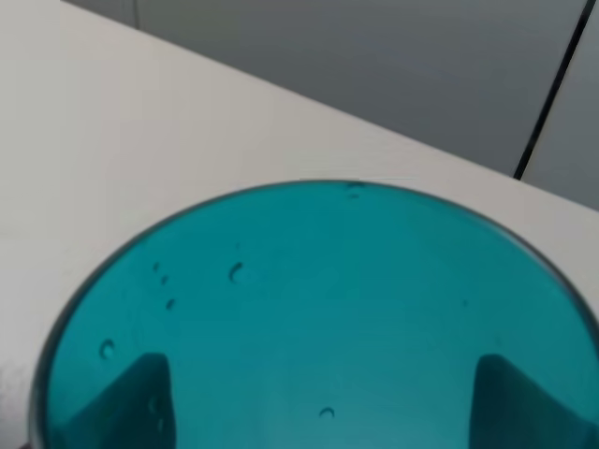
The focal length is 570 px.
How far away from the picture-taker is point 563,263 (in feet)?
0.879

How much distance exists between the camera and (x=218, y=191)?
27.9 cm
